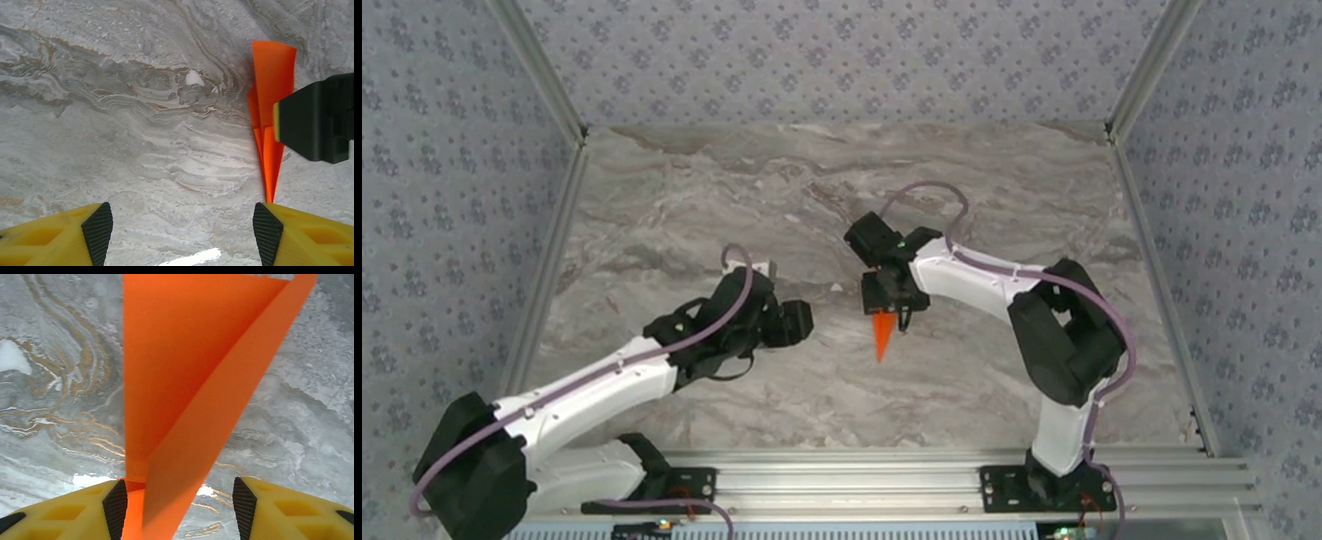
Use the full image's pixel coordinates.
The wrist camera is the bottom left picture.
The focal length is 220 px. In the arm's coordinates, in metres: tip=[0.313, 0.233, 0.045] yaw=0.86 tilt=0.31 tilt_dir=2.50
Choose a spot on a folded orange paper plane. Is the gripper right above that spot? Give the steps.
Folded orange paper plane: pixel (182, 385)
Spot straight below the gripper: (180, 466)
Error right in the image ~ 0.002 m
Error up in the image ~ 0.044 m
Image right, in the arm's axes = (cos(yaw), sin(yaw)) = (cos(0.86), sin(0.86)) = (0.652, 0.758)
Image up, in the arm's axes = (-sin(yaw), cos(yaw)) = (-0.758, 0.652)
Move = error right * image right + error up * image up = 0.002 * (0.652, 0.758) + 0.044 * (-0.758, 0.652) = (-0.032, 0.030) m
Target = tip + move = (0.313, 0.233) + (-0.032, 0.030) = (0.281, 0.263) m
Distance to move = sqrt((-0.032)**2 + 0.030**2) = 0.044 m
Lined up (within 0.02 m)? 0.044 >= 0.02, so no
